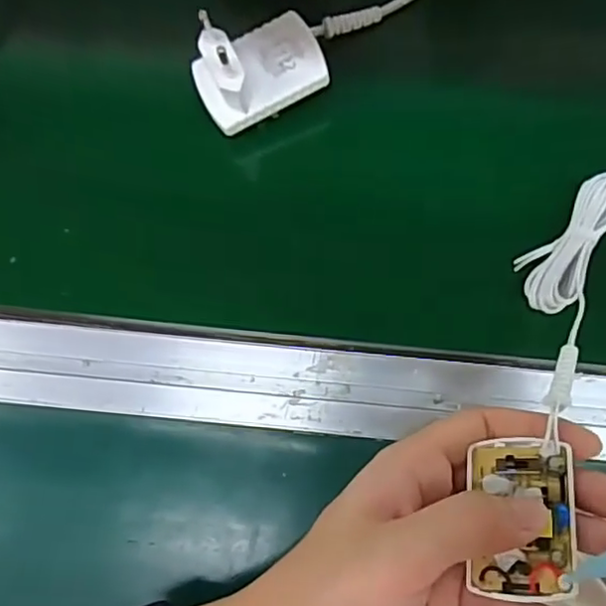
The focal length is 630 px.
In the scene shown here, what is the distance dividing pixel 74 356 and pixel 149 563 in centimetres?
10.8

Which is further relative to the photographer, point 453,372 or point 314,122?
point 314,122

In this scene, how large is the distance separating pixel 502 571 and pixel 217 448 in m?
0.148

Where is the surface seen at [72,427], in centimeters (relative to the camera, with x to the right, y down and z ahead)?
(-11.2, 6.3, 30.5)

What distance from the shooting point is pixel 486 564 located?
0.213 meters

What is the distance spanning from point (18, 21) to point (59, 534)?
11.34 inches

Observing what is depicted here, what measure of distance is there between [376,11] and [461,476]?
0.799 ft

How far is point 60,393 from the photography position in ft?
1.008

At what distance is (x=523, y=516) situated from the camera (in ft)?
0.649

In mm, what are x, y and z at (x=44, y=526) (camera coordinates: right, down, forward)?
(-126, 111, 299)

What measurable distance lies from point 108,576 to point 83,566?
0.013m

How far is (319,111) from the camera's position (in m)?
0.357

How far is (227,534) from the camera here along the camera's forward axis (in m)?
0.291

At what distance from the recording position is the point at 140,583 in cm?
29.2

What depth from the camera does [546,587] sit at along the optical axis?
0.667 feet

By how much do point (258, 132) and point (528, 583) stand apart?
250 mm

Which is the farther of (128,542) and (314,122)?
(314,122)

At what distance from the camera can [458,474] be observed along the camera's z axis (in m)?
0.236

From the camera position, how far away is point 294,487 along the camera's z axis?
289mm

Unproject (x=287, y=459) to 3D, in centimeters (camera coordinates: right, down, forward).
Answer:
(-0.7, 7.6, 29.1)

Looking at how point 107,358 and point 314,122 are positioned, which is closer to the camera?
point 107,358
